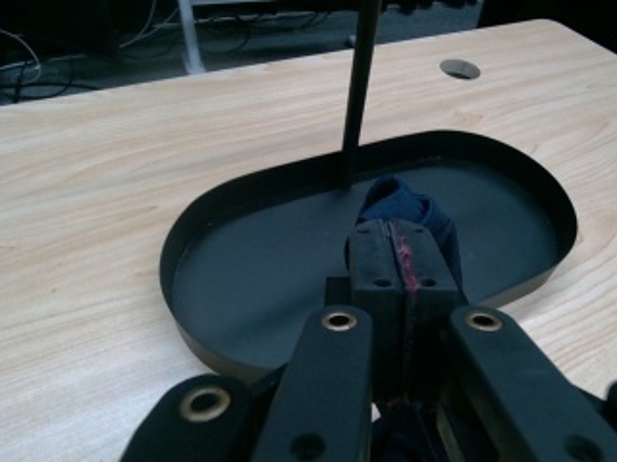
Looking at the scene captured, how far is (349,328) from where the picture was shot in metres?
0.071

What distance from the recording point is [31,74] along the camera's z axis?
1.568 m

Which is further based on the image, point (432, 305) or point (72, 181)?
point (72, 181)

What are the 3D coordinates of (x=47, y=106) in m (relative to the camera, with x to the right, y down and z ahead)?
(-0.235, -0.112, 0.398)

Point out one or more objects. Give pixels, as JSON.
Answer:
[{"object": "dark blue cloth", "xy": [417, 205]}]

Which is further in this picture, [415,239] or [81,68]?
[81,68]

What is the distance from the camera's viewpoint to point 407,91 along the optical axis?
44.6cm

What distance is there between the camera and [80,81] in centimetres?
155.5

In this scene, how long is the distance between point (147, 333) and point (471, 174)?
0.281m

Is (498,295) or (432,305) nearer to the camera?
(432,305)

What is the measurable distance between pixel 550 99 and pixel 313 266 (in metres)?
0.361

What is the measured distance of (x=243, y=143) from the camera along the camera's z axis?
0.377 meters

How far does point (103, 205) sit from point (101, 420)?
0.159m

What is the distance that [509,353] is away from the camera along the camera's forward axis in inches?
2.42

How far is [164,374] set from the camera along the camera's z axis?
24.0 cm

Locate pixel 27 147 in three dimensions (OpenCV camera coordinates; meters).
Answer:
(-0.228, -0.069, 0.362)

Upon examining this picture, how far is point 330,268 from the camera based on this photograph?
0.286 metres
